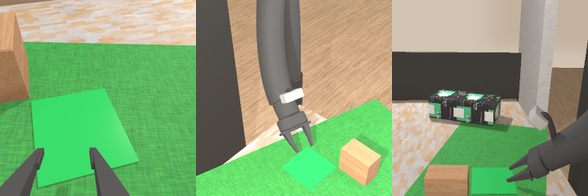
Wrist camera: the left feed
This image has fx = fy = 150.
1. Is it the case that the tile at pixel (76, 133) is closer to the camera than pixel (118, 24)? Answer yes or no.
yes
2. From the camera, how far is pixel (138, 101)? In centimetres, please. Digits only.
22.5
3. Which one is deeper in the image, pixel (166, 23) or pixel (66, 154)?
pixel (166, 23)
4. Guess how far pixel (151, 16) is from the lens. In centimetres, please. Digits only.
40.5
